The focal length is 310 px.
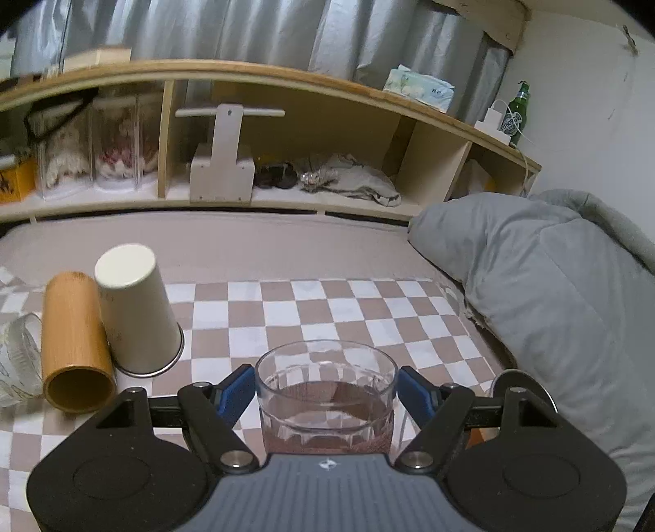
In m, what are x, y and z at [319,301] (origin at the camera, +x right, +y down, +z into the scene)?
(-0.010, 0.003, 0.377)

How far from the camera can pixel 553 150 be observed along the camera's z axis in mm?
697

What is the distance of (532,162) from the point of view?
28.97 inches

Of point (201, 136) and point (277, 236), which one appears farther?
point (201, 136)

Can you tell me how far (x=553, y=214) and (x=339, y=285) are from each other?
530mm

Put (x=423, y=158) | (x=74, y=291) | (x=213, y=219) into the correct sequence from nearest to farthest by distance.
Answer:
1. (x=74, y=291)
2. (x=213, y=219)
3. (x=423, y=158)

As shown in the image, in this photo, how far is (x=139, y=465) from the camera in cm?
5.0

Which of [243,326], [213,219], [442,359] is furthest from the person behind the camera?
[213,219]

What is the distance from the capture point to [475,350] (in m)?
0.384

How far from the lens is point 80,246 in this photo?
0.401 metres

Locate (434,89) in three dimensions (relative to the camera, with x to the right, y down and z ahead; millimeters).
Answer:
(278, -543, 621)

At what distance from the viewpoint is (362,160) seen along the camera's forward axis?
88.2 centimetres

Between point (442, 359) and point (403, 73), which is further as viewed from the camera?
point (403, 73)

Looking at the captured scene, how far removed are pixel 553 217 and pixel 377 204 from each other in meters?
0.441

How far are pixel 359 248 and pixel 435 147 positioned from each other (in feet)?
1.429

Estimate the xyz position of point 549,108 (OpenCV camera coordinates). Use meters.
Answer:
(0.740, -0.633, 0.661)

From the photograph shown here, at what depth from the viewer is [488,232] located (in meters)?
0.556

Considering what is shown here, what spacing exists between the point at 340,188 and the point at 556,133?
75.4 cm

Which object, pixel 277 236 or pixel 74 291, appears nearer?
pixel 74 291

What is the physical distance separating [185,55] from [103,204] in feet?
1.544

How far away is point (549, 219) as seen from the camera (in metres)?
0.521

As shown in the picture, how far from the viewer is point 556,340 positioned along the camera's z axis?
15.96 inches

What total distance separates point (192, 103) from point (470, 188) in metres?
0.848
